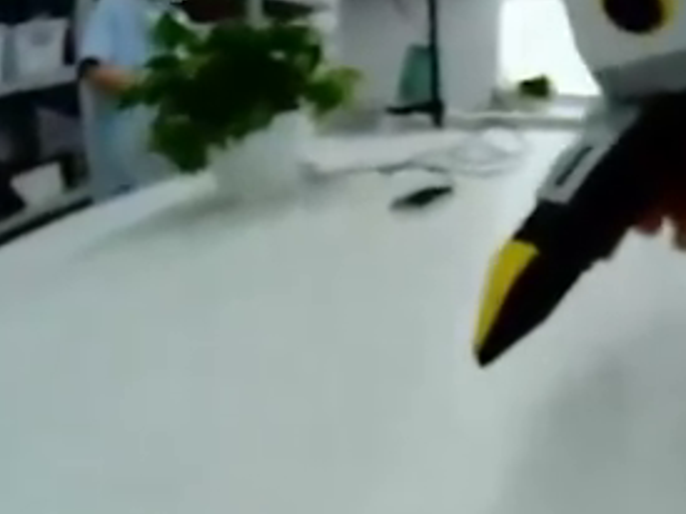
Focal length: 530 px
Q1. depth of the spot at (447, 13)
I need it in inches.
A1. The camera is 189.7 inches from the spot at (447, 13).

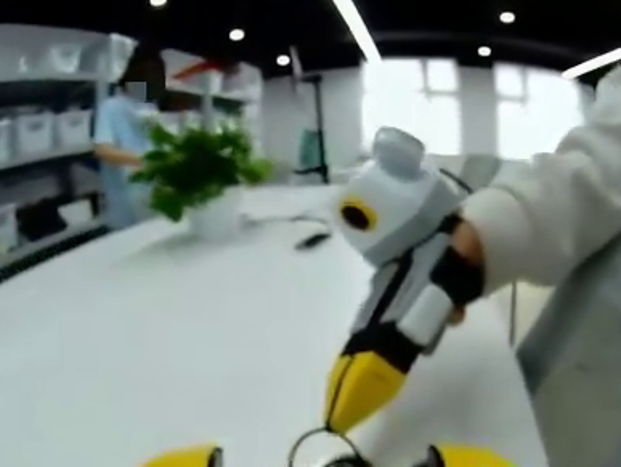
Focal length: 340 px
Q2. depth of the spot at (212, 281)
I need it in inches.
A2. The camera is 21.7 inches from the spot at (212, 281).

